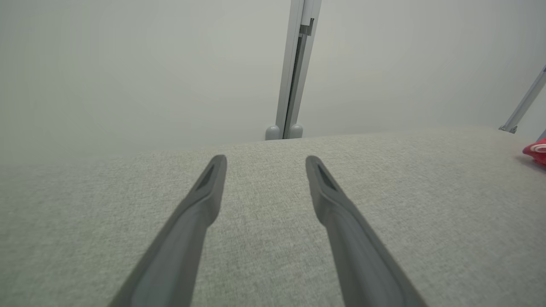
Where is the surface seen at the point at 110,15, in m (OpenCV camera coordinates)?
(-0.283, -0.228, 0.350)

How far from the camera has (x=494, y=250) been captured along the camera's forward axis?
150 millimetres

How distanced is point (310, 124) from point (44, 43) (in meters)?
0.593

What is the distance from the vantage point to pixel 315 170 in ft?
0.299

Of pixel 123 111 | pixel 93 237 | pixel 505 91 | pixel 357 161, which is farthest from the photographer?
pixel 505 91

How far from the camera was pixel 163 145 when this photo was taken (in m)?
0.498

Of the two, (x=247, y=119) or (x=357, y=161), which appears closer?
(x=357, y=161)

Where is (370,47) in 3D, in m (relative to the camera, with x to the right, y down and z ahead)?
(0.257, -0.258, 0.539)

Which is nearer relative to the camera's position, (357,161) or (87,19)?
(357,161)

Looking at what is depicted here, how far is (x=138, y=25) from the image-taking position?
1.215 feet

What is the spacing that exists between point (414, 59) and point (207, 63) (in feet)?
1.911

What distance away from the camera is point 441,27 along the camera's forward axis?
567 millimetres

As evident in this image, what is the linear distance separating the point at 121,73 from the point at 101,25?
8.5 centimetres

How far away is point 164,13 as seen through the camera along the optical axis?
14.72 inches

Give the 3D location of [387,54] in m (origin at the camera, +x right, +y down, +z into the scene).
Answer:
(0.314, -0.253, 0.563)

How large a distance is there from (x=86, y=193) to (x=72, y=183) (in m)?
0.027

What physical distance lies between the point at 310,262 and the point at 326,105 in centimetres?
51.5

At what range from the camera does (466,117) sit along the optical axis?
82.1 centimetres

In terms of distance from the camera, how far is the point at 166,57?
410 mm

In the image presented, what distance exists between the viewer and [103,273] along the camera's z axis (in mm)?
124

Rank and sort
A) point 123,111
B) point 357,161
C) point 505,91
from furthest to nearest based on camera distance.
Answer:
1. point 505,91
2. point 123,111
3. point 357,161

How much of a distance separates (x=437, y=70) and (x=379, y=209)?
0.704m

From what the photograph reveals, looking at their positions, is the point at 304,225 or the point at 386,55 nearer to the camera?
the point at 304,225
